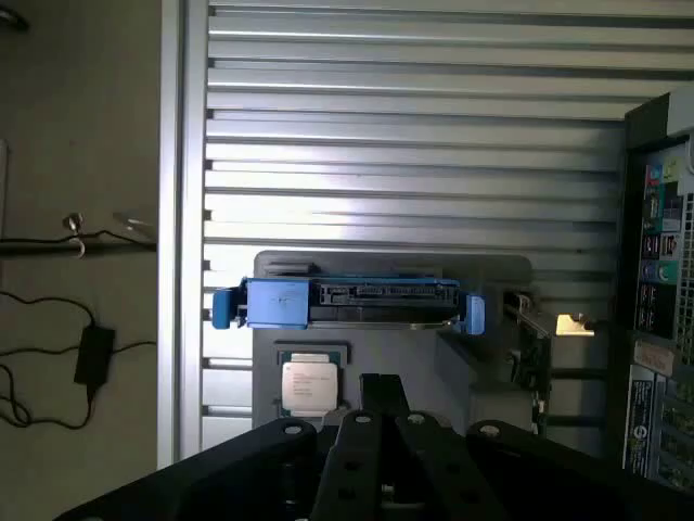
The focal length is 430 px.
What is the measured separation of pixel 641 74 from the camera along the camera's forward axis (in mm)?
329

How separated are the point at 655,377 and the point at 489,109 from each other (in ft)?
0.794

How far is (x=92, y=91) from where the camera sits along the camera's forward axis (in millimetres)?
1174

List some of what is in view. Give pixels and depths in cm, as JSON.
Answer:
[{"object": "power brick", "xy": [95, 354], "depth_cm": 118.2}]

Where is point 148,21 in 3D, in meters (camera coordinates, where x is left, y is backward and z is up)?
(0.544, -1.159, 0.671)

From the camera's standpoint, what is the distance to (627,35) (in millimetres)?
327

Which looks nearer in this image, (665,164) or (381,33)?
(665,164)

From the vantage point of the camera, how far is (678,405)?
11.77 inches

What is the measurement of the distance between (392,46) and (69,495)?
1480 millimetres

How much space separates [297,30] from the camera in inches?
13.20

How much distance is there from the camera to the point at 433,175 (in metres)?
0.338

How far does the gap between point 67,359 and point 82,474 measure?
0.338 m

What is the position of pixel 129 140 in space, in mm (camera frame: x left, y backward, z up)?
(600, -1173, 346)

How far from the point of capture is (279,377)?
33.8 centimetres

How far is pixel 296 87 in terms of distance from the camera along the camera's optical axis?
0.337 m

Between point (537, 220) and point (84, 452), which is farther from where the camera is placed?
point (84, 452)

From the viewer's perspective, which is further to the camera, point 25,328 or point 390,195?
point 25,328

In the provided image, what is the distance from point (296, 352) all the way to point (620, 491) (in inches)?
10.43
